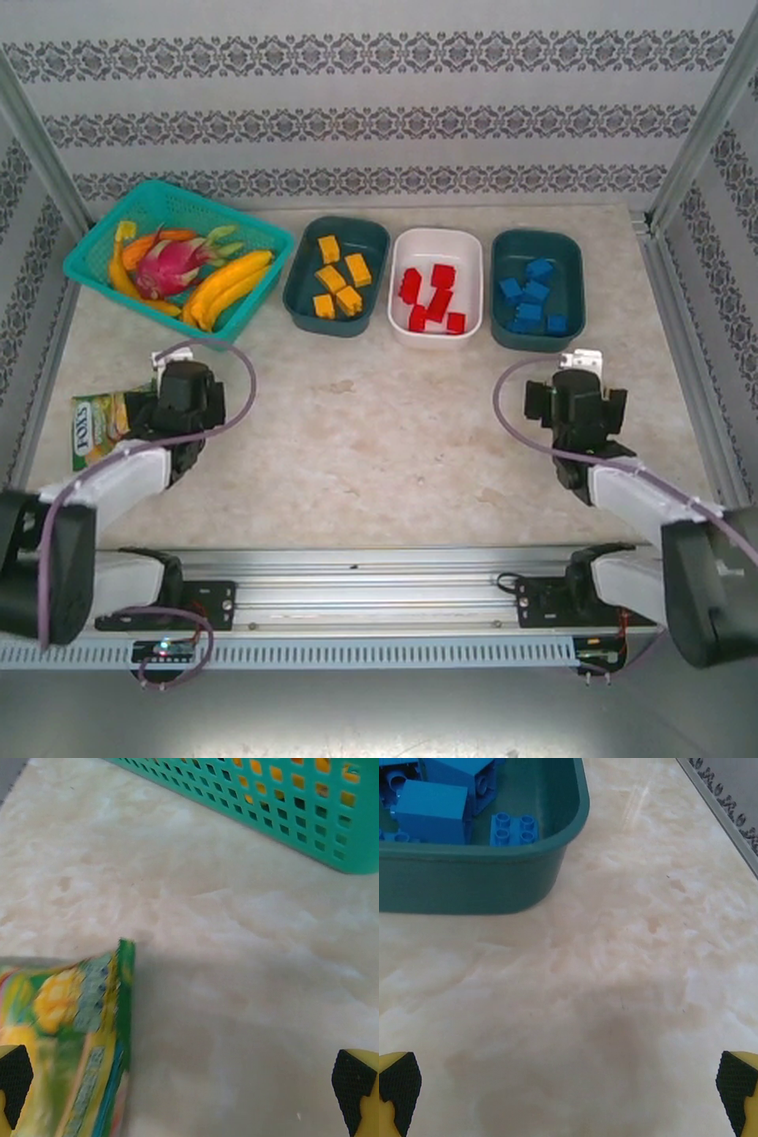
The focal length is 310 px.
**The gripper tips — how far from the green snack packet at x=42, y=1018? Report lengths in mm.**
Around 84 mm

